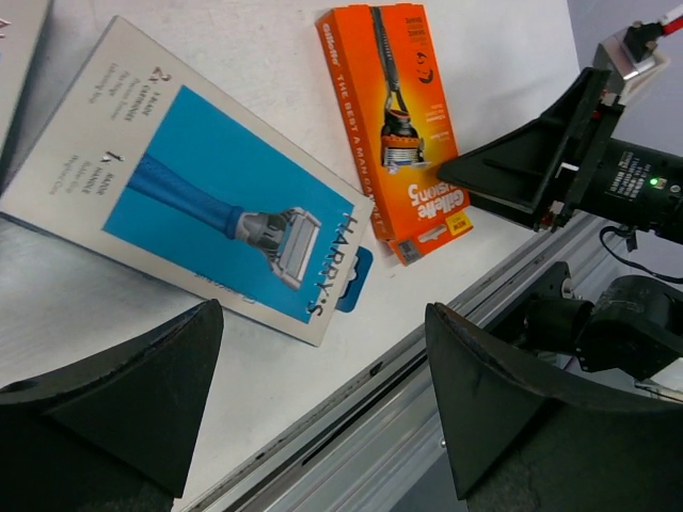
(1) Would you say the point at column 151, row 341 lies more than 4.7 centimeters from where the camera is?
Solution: Yes.
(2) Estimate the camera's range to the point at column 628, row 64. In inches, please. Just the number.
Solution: 11.7
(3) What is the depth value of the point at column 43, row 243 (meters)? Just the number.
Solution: 0.217
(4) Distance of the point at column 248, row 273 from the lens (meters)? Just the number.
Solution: 0.250
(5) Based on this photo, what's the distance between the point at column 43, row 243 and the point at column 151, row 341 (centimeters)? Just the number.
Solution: 16.2
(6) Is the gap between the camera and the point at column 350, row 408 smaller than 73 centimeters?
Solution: Yes.
